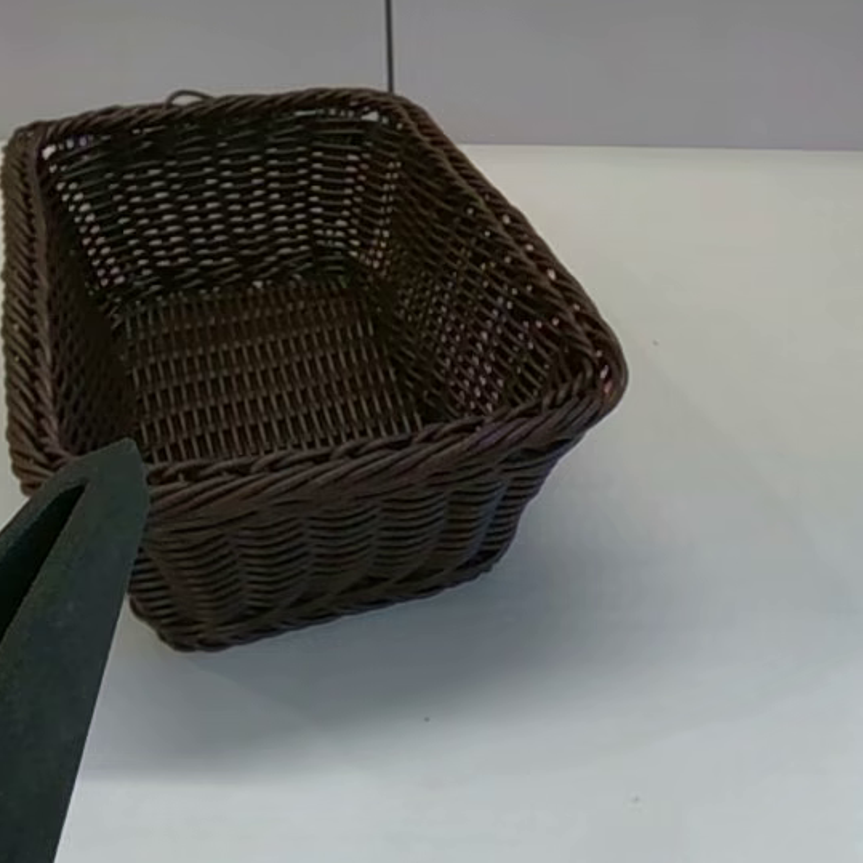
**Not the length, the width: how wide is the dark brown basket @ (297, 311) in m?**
0.206 m

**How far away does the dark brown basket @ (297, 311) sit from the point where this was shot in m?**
0.536 m

